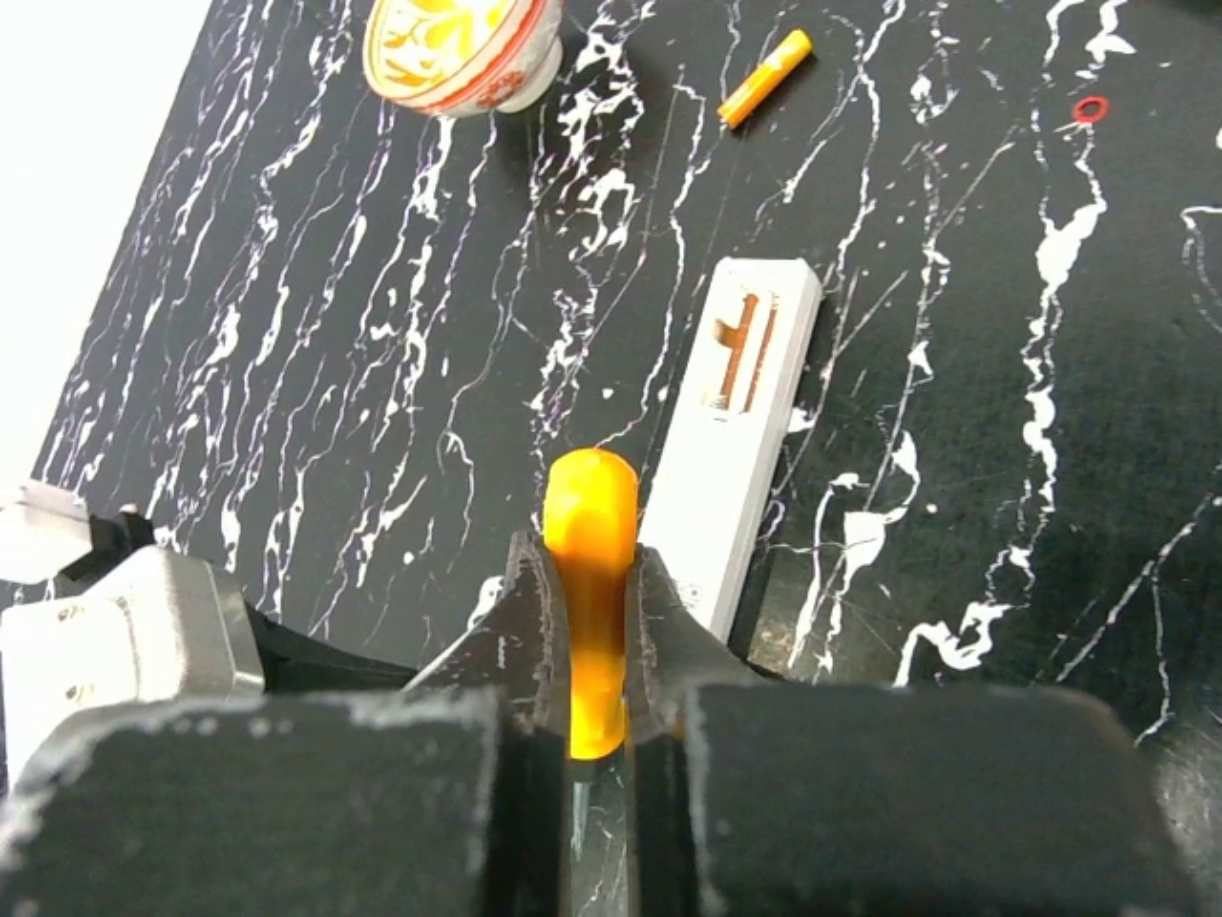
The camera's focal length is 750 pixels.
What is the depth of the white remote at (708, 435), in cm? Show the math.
Actual span: about 3.9 cm
Endpoints: (670, 425), (777, 454)
Span in the image = sqrt((777 - 670)^2 + (454 - 425)^2) = 111 px
Depth = focal length * actual span / span in the image = 750 * 3.9 / 111 = 26.4 cm
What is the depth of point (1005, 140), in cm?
24.8
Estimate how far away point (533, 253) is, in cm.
35.8
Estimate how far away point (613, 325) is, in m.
0.320
